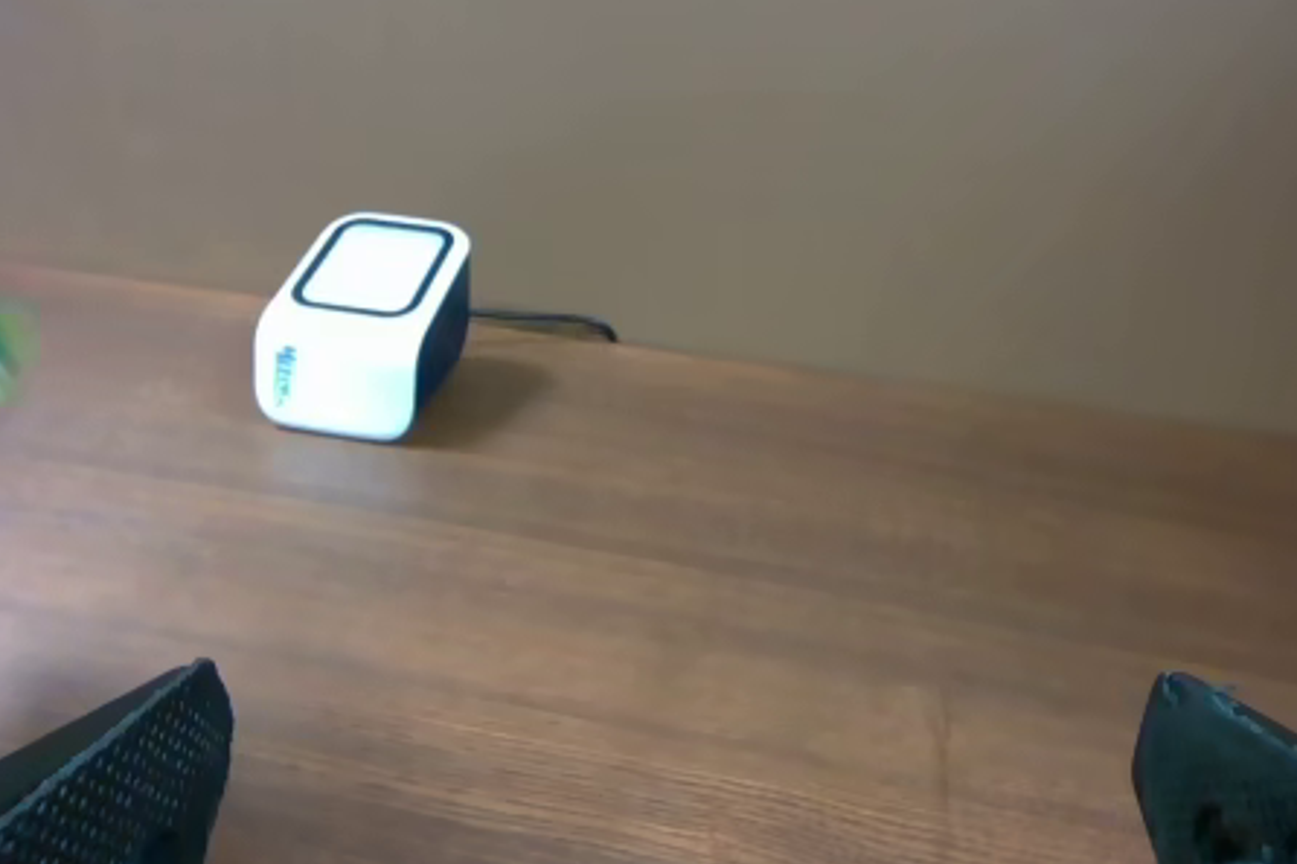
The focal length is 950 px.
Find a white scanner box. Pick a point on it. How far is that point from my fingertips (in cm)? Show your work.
Where the fingertips would meet: pixel (681, 715), depth ≈ 9.5 cm
White scanner box: pixel (359, 338), depth ≈ 48.5 cm
Forward = object depth - fingertip depth = 48.5 - 9.5 = 39.0 cm
Right of the fingertips ≈ -16.7 cm
Down from the fingertips ≈ -5.0 cm
Straight-line distance = sqrt(forward^2 + right^2 + down^2) = sqrt(39.0^2 + (-16.7)^2 + (-5.0)^2) = 42.7 cm
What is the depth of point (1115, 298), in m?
0.576
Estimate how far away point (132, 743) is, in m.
0.079
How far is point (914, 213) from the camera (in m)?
0.574
